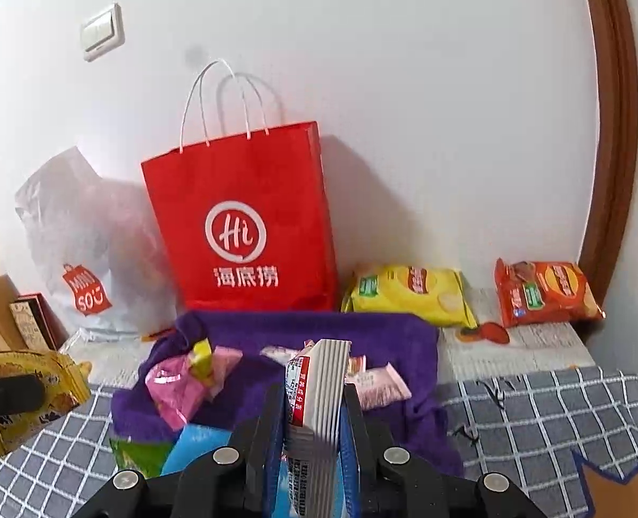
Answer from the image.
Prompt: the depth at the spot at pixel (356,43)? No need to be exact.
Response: 0.37 meters

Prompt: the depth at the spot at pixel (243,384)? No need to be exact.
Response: 0.36 meters

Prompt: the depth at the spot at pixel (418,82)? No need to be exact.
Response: 0.39 meters

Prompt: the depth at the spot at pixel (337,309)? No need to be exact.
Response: 0.46 meters

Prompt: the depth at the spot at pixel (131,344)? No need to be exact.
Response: 0.46 meters

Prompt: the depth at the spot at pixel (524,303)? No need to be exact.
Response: 0.41 meters

